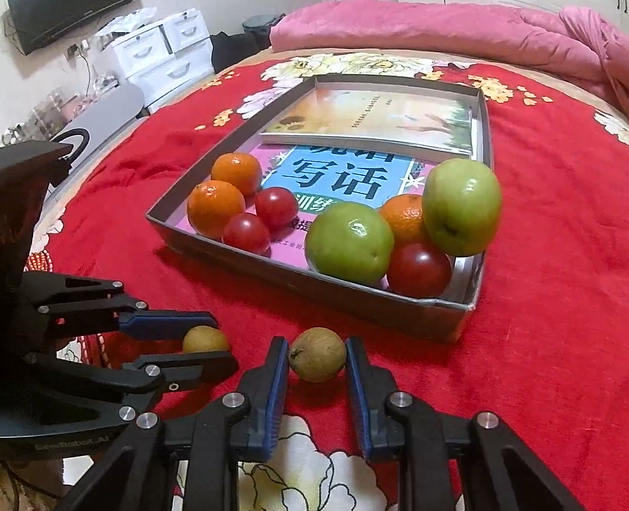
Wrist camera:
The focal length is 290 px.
1. Report the depth value at the tray at (322, 289). [m] Tell me briefly.
It's about 0.136 m away.
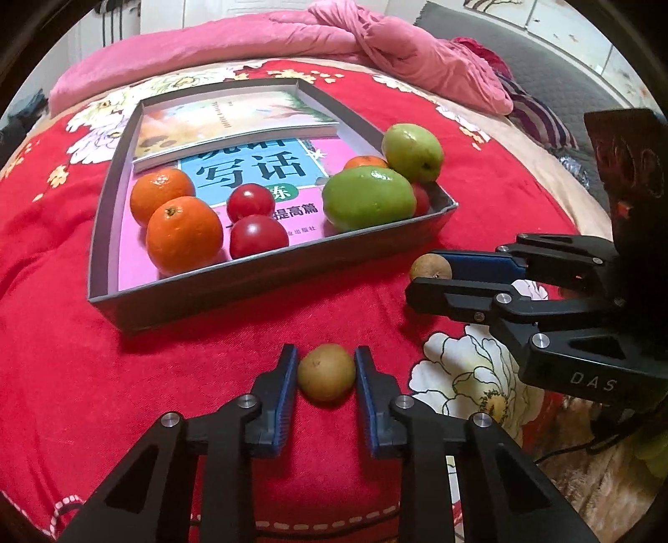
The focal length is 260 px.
2. Report the depth value at the grey tray at (267, 287). [m] Tell me briefly.
It's about 0.129 m away.
